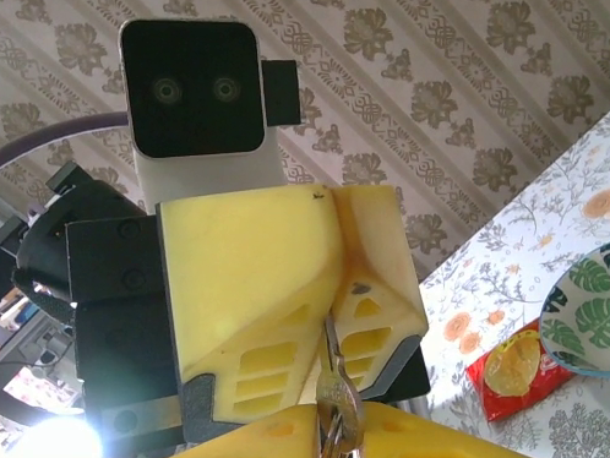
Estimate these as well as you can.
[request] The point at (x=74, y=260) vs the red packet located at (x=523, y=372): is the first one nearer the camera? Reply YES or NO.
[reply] YES
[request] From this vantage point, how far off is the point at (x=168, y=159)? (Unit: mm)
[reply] 153mm
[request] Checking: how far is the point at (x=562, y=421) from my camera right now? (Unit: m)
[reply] 0.35m
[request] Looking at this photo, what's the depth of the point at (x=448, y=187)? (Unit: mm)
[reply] 714mm
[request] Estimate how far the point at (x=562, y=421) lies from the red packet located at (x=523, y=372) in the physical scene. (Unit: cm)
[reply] 5cm
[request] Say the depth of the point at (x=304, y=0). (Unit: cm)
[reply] 64cm
